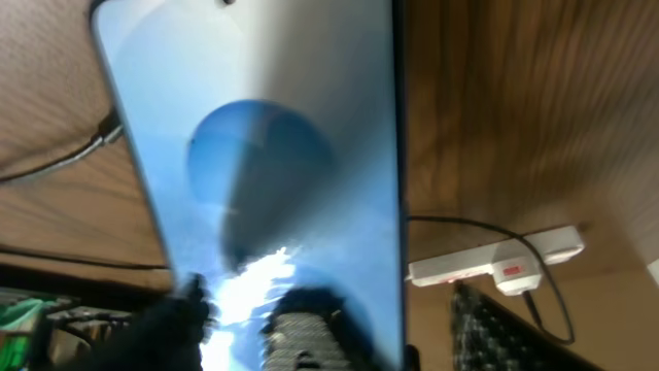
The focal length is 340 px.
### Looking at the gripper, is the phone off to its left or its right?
Left.

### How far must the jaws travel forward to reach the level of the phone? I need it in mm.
Close to 13 mm.

